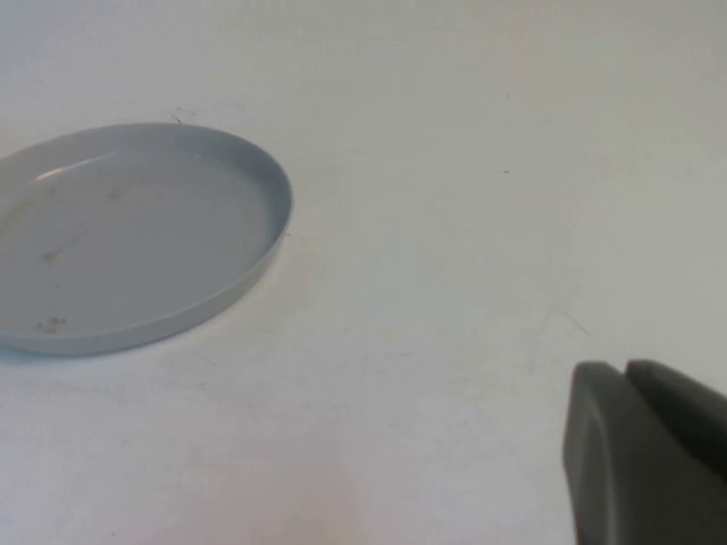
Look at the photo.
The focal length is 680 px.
Q1. I'd like to know which is nearer the camera: the spot at pixel (367, 462) or the spot at pixel (685, 47).
(a) the spot at pixel (367, 462)
(b) the spot at pixel (685, 47)
A1. (a)

Q2. Looking at this photo, what's the depth of the spot at pixel (39, 286)?
(a) 34.0 cm
(b) 19.1 cm
A2. (a)

Q3. Say the depth of the spot at pixel (170, 439).
(a) 27.6 cm
(b) 17.9 cm
A3. (a)

Q4. Along the viewing direction, how far away is the spot at pixel (531, 144)?
(a) 173.6 cm
(b) 45.1 cm
(c) 340.5 cm
(d) 88.5 cm
A4. (b)

Q5. How much depth separates the spot at pixel (691, 491) from the spot at pixel (332, 320)?
(a) 13.2 cm
(b) 25.2 cm
A5. (b)

Q6. Q: distance between the spot at pixel (691, 491) and the spot at pixel (39, 286)?
(a) 18.5 cm
(b) 32.8 cm
A6. (b)

